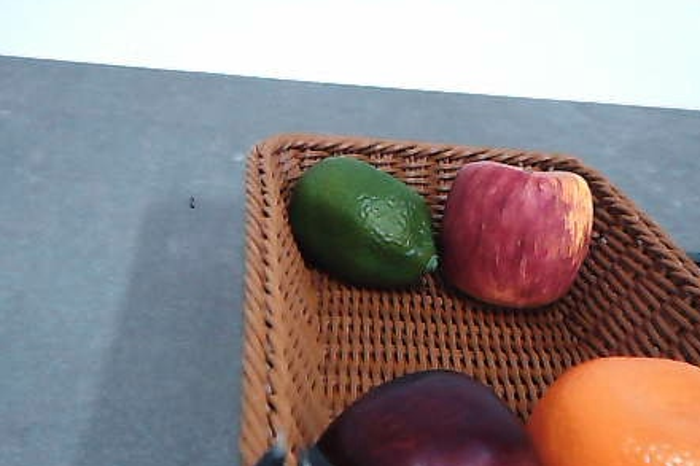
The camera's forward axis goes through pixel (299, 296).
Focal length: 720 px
Output the position of the red-yellow apple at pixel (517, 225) relative to the camera: x, y, z in cm, axes x right, y up, z forward.
(10.0, 3.3, 33.2)
